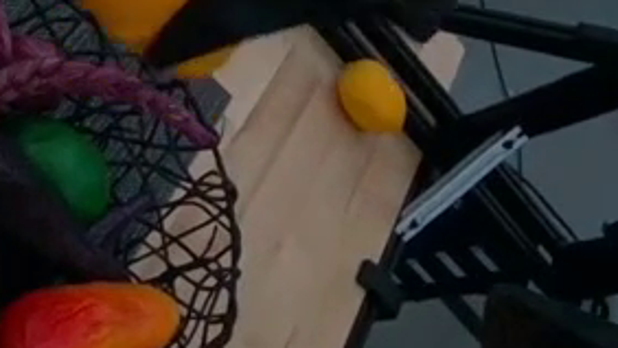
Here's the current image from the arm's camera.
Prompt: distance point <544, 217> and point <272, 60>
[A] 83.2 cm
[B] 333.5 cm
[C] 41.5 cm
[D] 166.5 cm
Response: C

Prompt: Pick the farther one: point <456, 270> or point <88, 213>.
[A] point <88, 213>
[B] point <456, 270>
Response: B

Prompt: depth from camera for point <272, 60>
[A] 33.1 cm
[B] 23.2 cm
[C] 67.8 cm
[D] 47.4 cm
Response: C

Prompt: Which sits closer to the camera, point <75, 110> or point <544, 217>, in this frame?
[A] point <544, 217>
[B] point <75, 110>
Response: B

